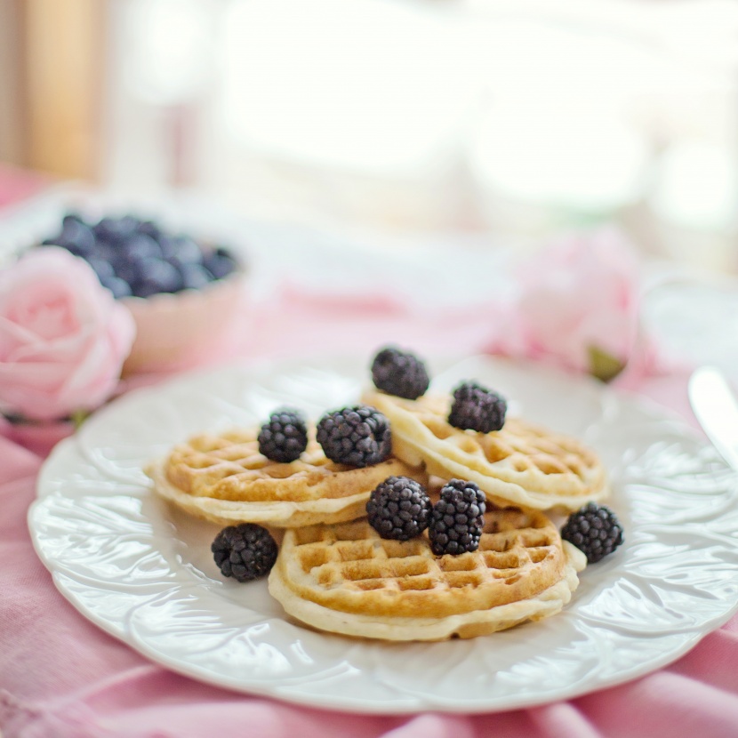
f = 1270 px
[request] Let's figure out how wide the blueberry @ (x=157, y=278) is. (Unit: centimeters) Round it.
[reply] 2 centimeters
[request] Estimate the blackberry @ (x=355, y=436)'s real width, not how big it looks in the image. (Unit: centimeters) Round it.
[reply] 2 centimeters
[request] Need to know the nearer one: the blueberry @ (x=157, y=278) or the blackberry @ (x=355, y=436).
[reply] The blackberry
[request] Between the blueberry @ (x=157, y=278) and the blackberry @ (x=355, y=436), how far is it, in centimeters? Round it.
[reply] 14 centimeters
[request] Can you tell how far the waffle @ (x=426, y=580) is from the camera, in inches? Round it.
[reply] 16 inches
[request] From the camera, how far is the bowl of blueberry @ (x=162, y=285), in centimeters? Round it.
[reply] 53 centimeters
